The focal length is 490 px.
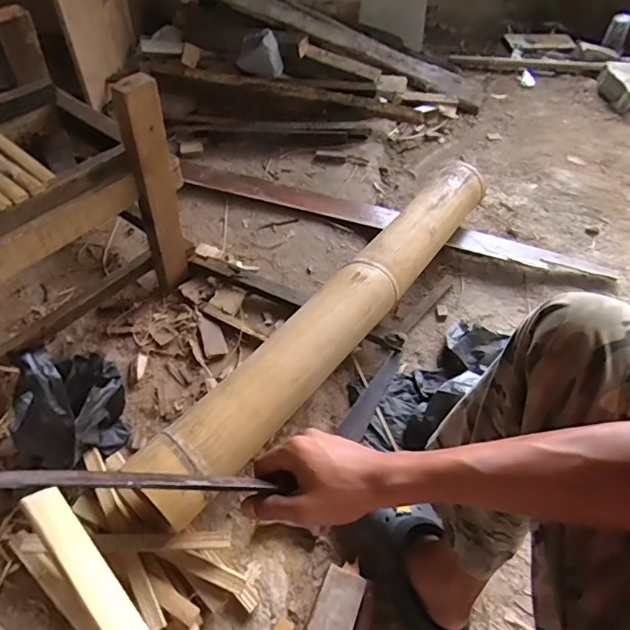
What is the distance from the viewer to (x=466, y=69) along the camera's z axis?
1.573 m

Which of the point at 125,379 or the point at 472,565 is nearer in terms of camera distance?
the point at 472,565

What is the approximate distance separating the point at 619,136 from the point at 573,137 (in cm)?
15.3

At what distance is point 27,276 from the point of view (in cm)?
100.5

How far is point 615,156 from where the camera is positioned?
1463 mm

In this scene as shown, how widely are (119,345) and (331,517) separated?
2.145ft

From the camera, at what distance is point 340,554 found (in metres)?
0.736

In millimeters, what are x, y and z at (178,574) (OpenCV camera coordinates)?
(-186, 355, 671)

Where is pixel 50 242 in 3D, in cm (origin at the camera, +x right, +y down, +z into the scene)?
(-39.6, -10.8, 73.4)

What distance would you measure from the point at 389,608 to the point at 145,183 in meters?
0.751

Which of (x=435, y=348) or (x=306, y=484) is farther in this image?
(x=435, y=348)

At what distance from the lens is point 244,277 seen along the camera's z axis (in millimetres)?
985

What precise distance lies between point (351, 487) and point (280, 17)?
4.871ft

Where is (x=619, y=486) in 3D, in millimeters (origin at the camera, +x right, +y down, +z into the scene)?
(218, 123, 350)

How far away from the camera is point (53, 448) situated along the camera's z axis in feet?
2.013

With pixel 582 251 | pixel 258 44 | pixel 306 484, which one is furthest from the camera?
pixel 258 44

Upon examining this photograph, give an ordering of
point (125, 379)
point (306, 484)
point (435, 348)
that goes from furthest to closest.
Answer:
point (435, 348), point (125, 379), point (306, 484)

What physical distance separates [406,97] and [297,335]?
0.972 meters

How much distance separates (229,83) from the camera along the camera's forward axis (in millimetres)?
1365

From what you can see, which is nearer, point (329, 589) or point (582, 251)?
point (329, 589)

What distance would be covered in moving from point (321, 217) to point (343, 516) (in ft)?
2.763

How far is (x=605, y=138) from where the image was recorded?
1502mm

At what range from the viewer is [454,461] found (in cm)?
38.3
